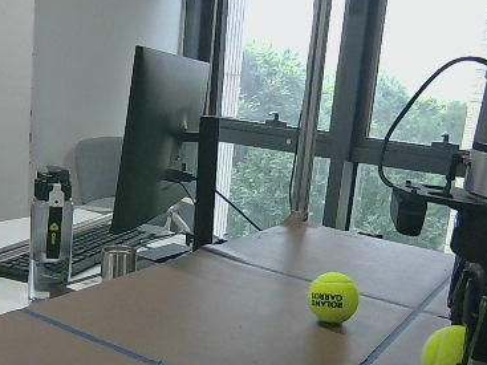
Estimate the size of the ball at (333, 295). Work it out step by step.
True size: about 6.6 cm
Edges: (333, 272), (333, 323)
Apparent size = 323 - 272 = 51 px
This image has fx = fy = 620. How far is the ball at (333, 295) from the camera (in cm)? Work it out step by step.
Depth = focal length * true size / apparent size = 620 * 6.6 / 51 = 80.2 cm
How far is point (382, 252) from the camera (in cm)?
122.7
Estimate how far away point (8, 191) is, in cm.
237.6
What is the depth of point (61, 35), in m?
2.333
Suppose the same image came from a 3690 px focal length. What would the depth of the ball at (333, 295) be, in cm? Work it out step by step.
Depth = focal length * true size / apparent size = 3690 * 6.6 / 51 = 477.5 cm
